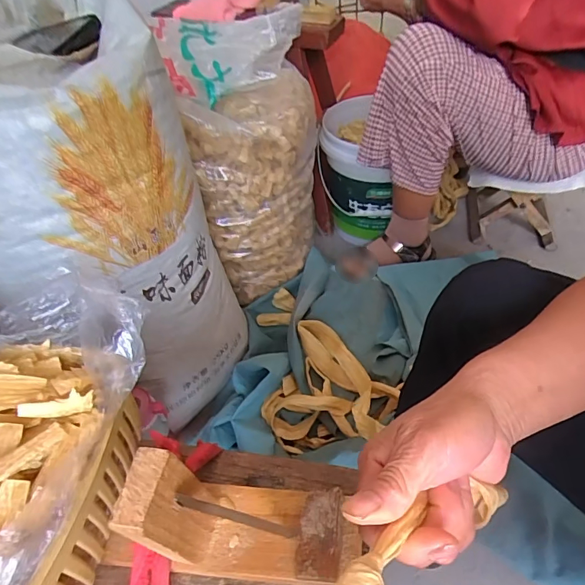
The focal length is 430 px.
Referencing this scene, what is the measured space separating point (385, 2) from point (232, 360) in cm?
68.8

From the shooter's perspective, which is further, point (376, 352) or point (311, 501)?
point (376, 352)

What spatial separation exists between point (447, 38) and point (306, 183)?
33.4 centimetres

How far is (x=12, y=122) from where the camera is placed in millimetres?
425

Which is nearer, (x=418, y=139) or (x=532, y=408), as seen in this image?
(x=532, y=408)

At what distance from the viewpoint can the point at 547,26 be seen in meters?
0.712

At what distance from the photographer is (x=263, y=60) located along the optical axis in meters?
0.771

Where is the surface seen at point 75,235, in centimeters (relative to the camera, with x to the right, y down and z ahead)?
(-22.3, -5.6, 49.2)

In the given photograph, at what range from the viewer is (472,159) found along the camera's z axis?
0.840 m

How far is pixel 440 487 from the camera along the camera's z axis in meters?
0.207

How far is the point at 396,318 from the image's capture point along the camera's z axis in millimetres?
787

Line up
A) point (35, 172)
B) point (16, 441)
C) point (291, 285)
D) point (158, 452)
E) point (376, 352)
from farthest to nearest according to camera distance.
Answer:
point (291, 285)
point (376, 352)
point (35, 172)
point (16, 441)
point (158, 452)

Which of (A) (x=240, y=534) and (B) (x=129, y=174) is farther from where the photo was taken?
(B) (x=129, y=174)

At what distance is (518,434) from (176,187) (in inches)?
18.44

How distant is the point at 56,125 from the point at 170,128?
14.0 centimetres

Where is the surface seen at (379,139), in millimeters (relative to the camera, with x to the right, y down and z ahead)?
(160, -270, 803)

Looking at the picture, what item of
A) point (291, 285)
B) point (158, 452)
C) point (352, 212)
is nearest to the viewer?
point (158, 452)

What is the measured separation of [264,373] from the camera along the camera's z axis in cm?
70.8

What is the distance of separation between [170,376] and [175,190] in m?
0.265

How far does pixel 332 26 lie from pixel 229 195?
43.2 cm

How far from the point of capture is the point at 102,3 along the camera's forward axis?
0.495m

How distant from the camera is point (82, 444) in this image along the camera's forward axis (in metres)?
0.259

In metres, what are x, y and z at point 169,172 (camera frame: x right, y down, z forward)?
(-0.140, -0.135, 0.545)
